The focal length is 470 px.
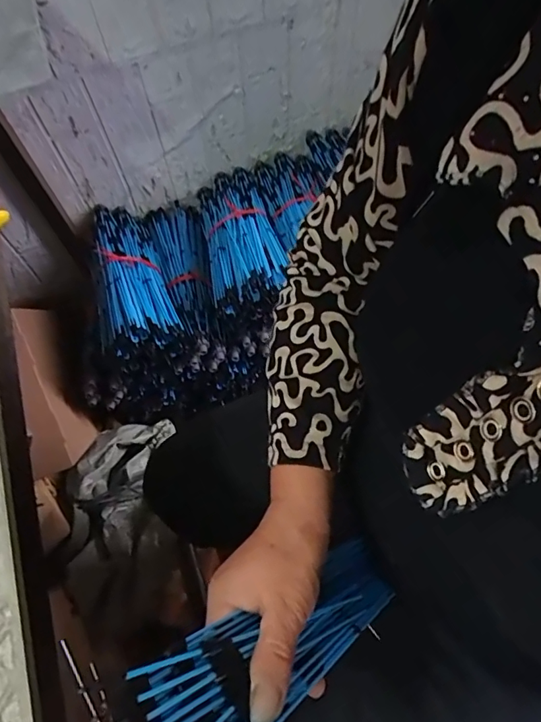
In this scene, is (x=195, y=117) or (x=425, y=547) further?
(x=195, y=117)

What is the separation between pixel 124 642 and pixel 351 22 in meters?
1.075

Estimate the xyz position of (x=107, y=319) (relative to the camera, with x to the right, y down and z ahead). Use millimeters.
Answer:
(-246, -62, 709)

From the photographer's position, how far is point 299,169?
83.5cm

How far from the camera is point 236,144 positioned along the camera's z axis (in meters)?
0.832

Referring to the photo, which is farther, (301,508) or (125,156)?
(125,156)

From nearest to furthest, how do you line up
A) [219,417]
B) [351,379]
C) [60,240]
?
[351,379] → [219,417] → [60,240]

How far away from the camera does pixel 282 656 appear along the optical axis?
0.247m

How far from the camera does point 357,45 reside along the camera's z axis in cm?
73.5

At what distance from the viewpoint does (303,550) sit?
0.284m

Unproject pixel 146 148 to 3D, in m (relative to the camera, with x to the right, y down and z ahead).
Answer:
(-0.206, -0.352, 0.778)

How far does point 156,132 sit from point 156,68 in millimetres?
105

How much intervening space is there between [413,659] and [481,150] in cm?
37.6

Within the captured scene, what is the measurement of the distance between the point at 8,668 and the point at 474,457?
26.9 centimetres

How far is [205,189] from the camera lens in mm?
886

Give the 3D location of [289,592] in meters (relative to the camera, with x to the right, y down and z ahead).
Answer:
(0.011, 0.133, 0.268)

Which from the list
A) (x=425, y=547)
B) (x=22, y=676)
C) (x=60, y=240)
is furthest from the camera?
(x=60, y=240)

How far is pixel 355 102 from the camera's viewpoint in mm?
819

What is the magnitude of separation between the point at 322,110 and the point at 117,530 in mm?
843

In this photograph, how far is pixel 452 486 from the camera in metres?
0.225

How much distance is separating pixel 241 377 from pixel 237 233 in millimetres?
275

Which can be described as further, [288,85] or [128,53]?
[288,85]

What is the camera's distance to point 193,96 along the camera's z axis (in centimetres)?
72.6
